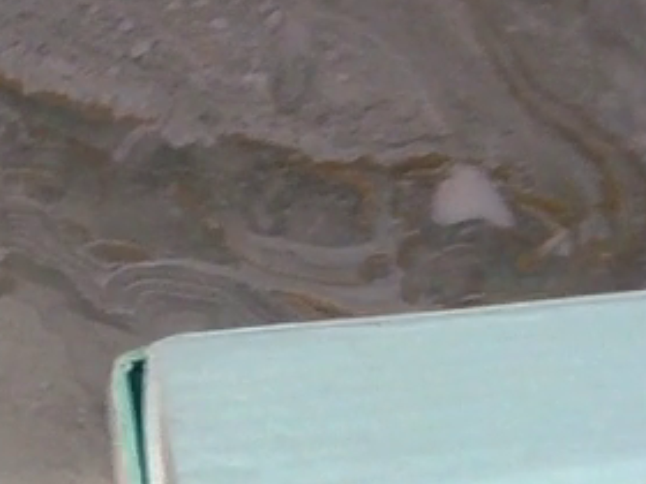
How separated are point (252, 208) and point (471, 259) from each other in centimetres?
6.0

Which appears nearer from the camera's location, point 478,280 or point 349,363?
point 349,363

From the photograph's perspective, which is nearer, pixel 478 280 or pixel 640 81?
pixel 478 280

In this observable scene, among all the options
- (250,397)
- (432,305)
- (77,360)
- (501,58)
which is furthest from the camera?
(501,58)

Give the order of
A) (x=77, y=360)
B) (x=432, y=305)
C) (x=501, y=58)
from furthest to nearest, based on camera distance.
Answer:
(x=501, y=58) → (x=432, y=305) → (x=77, y=360)

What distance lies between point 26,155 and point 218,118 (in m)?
0.05

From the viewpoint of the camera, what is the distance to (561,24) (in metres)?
0.27

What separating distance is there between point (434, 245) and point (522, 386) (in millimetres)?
130

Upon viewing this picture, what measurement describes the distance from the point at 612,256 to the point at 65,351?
0.15 metres

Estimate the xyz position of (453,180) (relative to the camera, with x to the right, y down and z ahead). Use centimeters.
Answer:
(3.5, -1.6, 25.0)

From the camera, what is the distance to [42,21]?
0.23 m

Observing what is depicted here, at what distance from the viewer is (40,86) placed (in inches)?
9.08

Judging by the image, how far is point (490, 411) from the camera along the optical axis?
0.11 meters

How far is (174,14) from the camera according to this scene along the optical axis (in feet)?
0.80

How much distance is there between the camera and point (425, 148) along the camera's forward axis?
0.25 meters

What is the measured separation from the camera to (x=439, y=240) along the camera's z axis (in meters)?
0.24

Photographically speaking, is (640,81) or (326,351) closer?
(326,351)

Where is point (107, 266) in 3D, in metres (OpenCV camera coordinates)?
(-0.054, 0.006, 0.222)

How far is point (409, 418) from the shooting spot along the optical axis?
10.9 centimetres

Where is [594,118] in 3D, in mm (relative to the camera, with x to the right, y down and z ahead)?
(76, -34, 265)

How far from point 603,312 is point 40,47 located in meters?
0.17

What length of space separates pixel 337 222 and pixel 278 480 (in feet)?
0.47

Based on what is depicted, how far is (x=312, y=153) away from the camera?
0.797 feet
